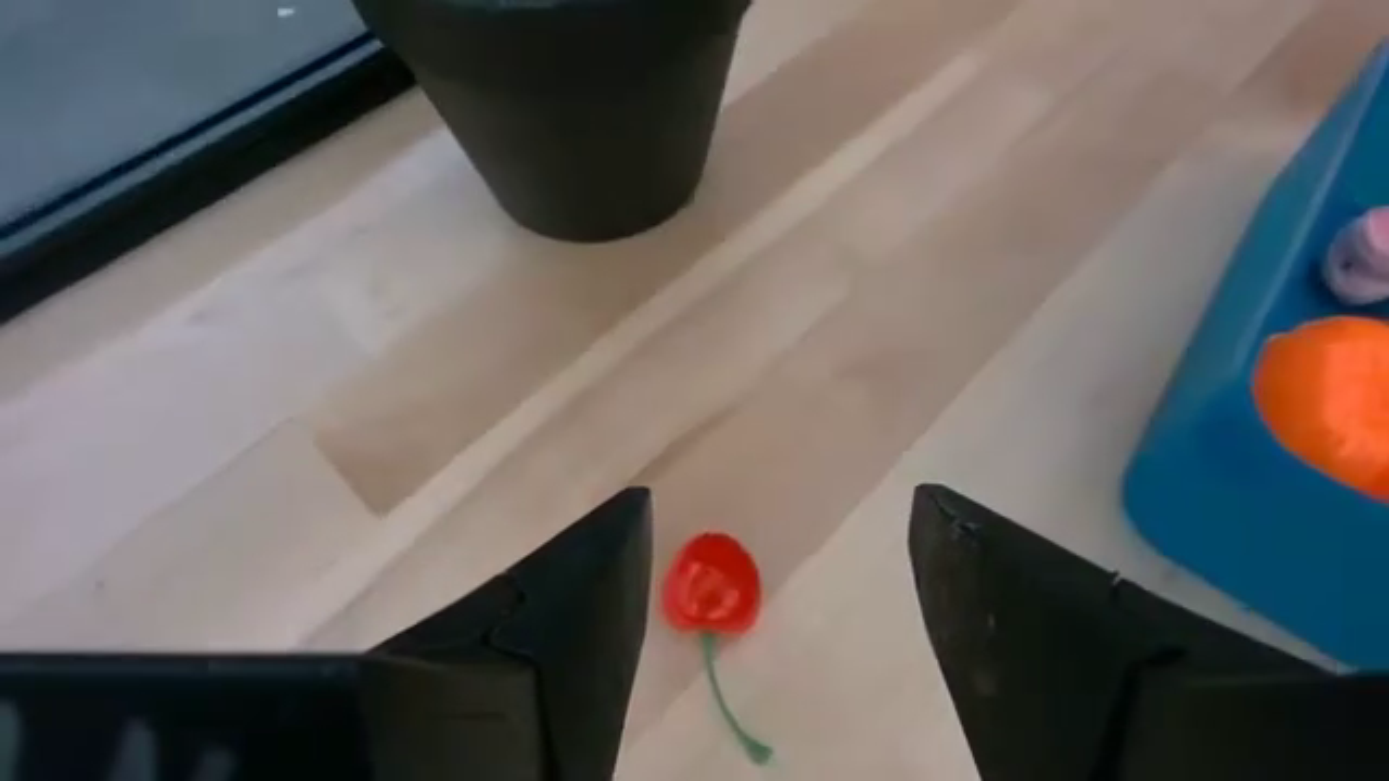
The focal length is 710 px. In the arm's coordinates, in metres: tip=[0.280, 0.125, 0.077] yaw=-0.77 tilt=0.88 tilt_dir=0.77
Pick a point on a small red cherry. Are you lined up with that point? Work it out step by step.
Small red cherry: pixel (708, 586)
Spot straight below the gripper: (733, 624)
Offset right in the picture ≈ -0.007 m
Offset up in the picture ≈ 0.009 m
Picture right, in the arm's axes = (cos(yaw), sin(yaw)) = (cos(-0.77), sin(-0.77)) = (0.718, -0.696)
Picture up, in the arm's axes = (-sin(yaw), cos(yaw)) = (0.696, 0.718)
Move = offset right × picture right + offset up × picture up = -0.007 × (0.718, -0.696) + 0.009 × (0.696, 0.718) = (0.001, 0.011) m
Goal = tip + move = (0.280, 0.125) + (0.001, 0.011) = (0.281, 0.136) m
Distance to move = √(0.001² + 0.011²) = 0.011 m
Lined up (within 0.02 m)? 0.011 < 0.02, so yes
